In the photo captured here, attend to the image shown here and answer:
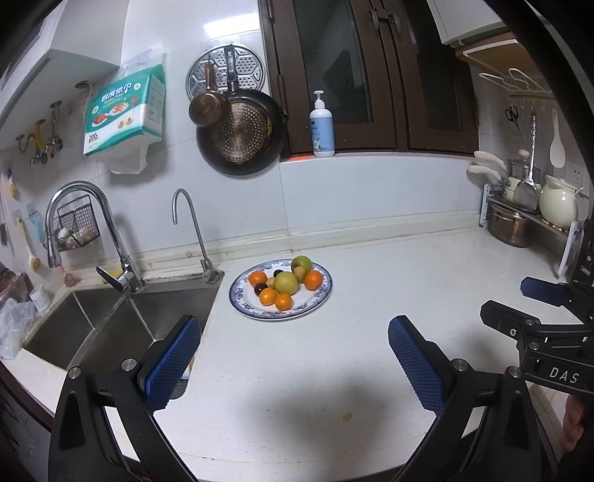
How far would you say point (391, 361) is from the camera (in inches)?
11.16

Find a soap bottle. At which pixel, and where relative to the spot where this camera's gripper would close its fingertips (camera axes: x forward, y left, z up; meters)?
(321,126), offset (0.391, -0.070, 0.355)

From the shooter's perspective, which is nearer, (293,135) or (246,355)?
(246,355)

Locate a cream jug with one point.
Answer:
[559, 202]

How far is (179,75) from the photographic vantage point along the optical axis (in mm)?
413

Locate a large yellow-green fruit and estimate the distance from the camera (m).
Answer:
[286,283], 0.444 m

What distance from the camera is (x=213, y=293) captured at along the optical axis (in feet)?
1.719

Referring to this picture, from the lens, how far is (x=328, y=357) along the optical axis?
1.019ft

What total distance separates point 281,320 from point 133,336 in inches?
13.74

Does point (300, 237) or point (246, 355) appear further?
point (300, 237)

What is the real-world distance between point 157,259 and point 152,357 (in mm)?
683

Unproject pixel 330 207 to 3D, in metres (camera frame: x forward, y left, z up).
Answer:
(0.616, -0.100, 0.122)

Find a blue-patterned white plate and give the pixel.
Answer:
(319, 299)

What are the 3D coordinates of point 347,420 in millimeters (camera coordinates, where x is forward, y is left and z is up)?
(216, -64, -204)

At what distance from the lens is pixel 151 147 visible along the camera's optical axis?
49.7 centimetres

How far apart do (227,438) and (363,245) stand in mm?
565

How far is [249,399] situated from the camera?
258mm

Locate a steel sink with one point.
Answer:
(111, 326)

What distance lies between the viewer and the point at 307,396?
25.7 cm

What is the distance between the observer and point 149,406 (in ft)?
0.179

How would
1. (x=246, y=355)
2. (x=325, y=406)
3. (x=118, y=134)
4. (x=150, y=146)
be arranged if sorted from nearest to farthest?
(x=325, y=406)
(x=246, y=355)
(x=118, y=134)
(x=150, y=146)

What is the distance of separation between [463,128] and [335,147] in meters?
0.516
